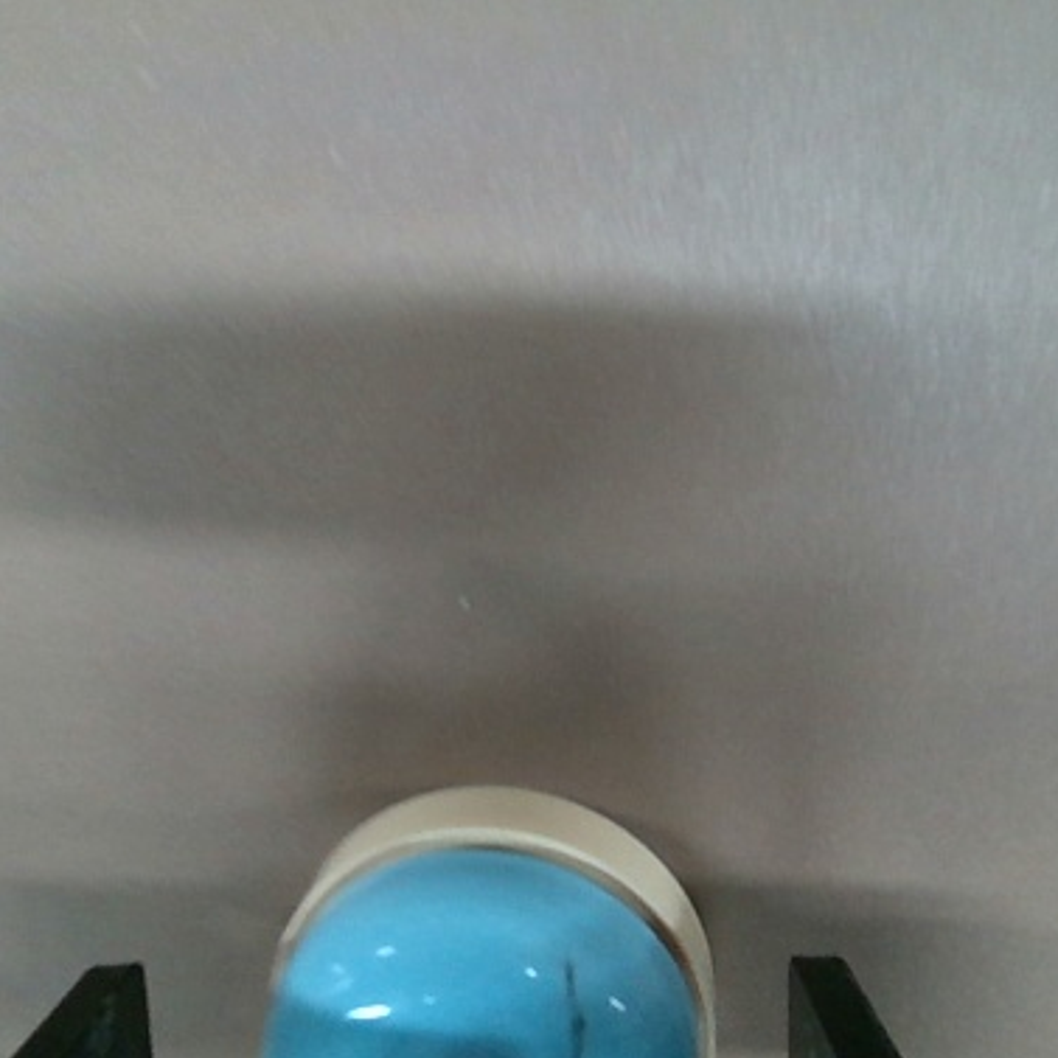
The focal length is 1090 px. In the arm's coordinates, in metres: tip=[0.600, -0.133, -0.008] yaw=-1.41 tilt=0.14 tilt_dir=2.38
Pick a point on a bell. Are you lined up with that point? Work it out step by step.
Bell: at (492, 1017)
Spot straight below the gripper: (467, 980)
Error right in the picture ≈ 0.008 m
Error up in the picture ≈ 0.015 m (as if seen from straight overhead; perspective puts the point's pixel below the landing spot)
Picture right, in the arm's axes = (cos(yaw), sin(yaw)) = (cos(-1.41), sin(-1.41)) = (0.160, -0.987)
Picture up, in the arm's axes = (-sin(yaw), cos(yaw)) = (0.987, 0.160)
Move = error right × picture right + error up × picture up = 0.008 × (0.160, -0.987) + 0.015 × (0.987, 0.160) = (0.016, -0.005) m
Target = tip + move = (0.600, -0.133) + (0.016, -0.005) = (0.616, -0.138) m
Distance to move = √(0.016² + (-0.005)²) = 0.017 m
Lined up (within 0.02 m)? 0.017 < 0.02, so yes
